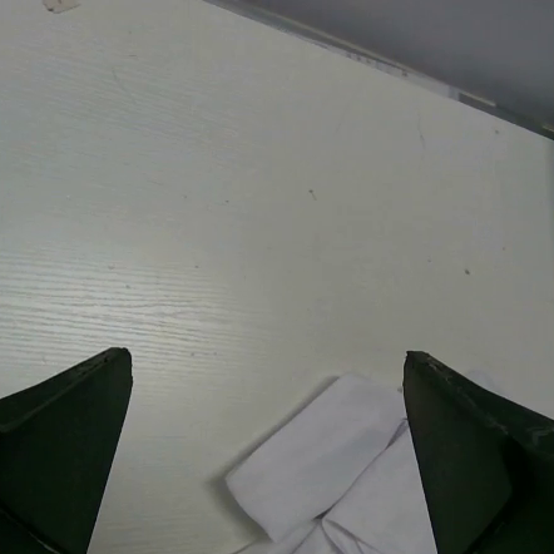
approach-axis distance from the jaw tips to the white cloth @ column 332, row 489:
2 inches
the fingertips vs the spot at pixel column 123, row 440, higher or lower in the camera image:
higher
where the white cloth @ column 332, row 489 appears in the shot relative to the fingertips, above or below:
below
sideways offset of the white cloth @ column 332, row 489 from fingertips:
2 inches right
